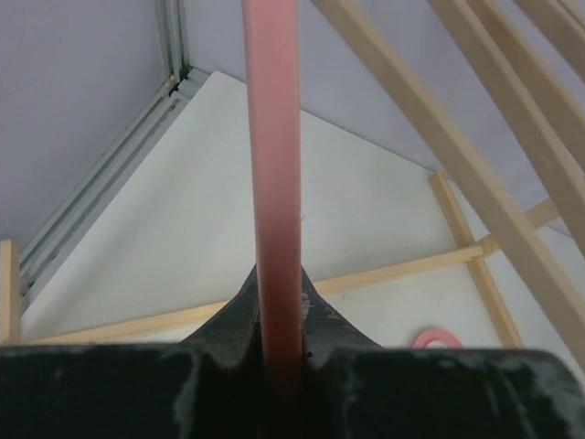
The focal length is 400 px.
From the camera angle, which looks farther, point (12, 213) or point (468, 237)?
point (468, 237)

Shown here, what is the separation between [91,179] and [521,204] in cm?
64.4

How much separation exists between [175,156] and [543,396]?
57.4 cm

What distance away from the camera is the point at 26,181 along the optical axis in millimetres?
464

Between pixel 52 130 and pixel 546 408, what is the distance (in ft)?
1.804

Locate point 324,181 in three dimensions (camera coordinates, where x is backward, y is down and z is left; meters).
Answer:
(-0.588, -0.056, -0.047)

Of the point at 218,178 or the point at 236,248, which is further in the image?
the point at 218,178

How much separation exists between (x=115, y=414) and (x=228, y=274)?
480 millimetres

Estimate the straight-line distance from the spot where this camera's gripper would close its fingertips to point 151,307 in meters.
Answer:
0.370

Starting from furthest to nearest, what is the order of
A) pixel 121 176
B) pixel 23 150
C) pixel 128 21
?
pixel 121 176
pixel 128 21
pixel 23 150

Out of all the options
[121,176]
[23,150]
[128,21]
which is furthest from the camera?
[121,176]

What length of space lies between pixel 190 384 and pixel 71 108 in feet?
1.785

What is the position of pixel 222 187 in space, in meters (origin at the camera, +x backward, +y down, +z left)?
(-0.555, -0.044, 0.099)

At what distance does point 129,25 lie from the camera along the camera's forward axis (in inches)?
20.11

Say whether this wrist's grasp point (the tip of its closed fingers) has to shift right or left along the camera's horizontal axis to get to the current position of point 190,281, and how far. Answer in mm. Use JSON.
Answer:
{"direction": "left", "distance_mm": 123}

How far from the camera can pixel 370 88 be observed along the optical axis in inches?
22.01

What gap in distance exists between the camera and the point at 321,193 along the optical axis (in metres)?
0.578

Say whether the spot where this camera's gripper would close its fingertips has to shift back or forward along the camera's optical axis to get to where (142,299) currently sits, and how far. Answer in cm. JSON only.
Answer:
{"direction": "forward", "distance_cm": 32.2}

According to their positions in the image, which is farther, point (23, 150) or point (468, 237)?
point (468, 237)

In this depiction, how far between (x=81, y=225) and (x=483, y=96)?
1.768 feet

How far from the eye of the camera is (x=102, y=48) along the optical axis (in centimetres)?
48.4

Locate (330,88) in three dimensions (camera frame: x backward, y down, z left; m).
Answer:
(-0.586, -0.194, -0.056)

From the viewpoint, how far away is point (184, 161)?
0.563 meters

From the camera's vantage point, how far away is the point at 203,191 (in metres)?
0.548

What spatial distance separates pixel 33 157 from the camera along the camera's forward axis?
459 millimetres

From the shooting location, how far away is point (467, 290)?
0.550 metres

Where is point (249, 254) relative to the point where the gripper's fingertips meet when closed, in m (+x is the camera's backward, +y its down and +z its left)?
(-0.371, 0.027, 0.051)
